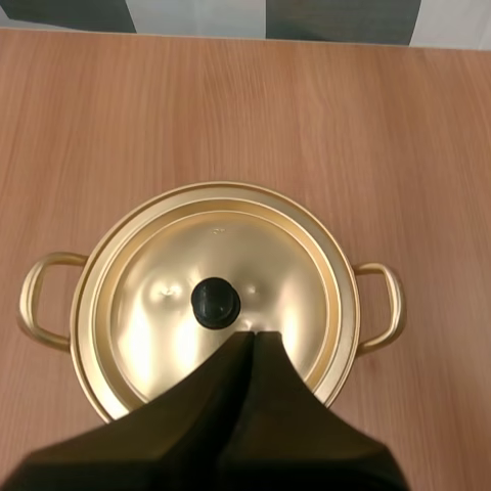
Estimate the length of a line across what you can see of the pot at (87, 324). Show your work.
Physical span ≈ 20.7 cm
Edge pixels: (19, 312), (399, 284)
Apparent span = √((399 − 19)² + (312 − 284)²) = 381 px
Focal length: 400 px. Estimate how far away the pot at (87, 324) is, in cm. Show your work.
Distance = focal length × physical span ÷ apparent span = 400 × 20.7 ÷ 381 = 21.7 cm
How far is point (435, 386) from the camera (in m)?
0.305
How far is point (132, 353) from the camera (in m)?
0.237
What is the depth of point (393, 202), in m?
0.359
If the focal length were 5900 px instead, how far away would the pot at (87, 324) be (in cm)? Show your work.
Distance = focal length × physical span ÷ apparent span = 5900 × 20.7 ÷ 381 = 320.6 cm
